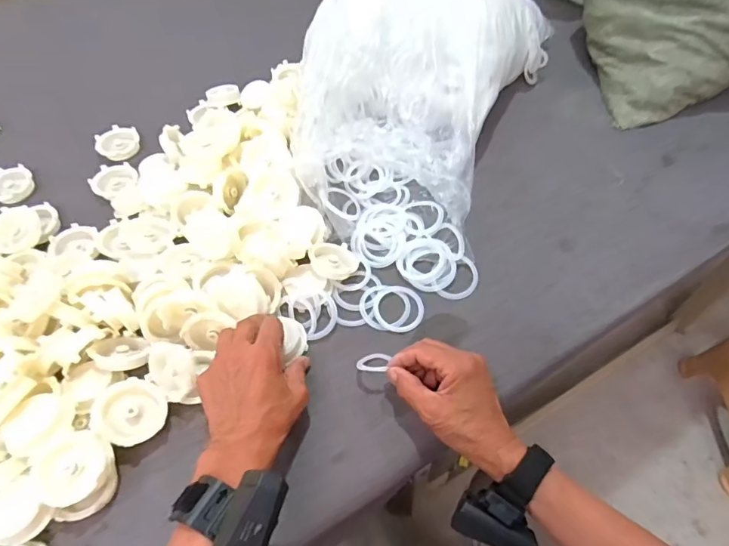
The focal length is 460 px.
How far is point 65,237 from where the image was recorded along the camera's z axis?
23.98 inches

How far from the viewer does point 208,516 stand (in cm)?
32.4

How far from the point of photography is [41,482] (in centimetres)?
39.6

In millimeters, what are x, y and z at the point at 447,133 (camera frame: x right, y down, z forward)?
(108, -174, 593)

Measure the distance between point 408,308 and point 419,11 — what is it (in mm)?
368

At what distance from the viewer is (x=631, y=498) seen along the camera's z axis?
1024 mm

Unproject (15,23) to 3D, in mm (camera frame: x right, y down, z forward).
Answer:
(-812, -577, 1208)

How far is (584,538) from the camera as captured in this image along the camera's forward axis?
0.341 metres

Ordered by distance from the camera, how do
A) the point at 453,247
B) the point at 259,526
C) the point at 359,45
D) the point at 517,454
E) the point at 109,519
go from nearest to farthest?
the point at 259,526 < the point at 517,454 < the point at 109,519 < the point at 453,247 < the point at 359,45

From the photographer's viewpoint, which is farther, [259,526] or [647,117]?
[647,117]

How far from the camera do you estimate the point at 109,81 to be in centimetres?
141.9

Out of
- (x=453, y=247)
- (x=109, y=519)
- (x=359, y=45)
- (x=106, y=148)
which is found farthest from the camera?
(x=106, y=148)

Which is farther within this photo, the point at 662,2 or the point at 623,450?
the point at 623,450

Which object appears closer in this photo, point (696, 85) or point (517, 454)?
point (517, 454)

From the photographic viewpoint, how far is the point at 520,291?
0.518 m

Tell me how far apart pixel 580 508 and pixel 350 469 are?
0.654ft

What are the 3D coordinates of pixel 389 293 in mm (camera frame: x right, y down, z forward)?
(31, 26, 533)

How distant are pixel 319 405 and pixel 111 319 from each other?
0.233m

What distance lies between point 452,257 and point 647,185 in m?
0.294

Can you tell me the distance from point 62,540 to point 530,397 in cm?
104.8

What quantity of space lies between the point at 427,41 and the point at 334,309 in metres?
0.352

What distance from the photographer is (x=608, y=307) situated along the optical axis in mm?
501

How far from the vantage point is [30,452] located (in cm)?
40.8
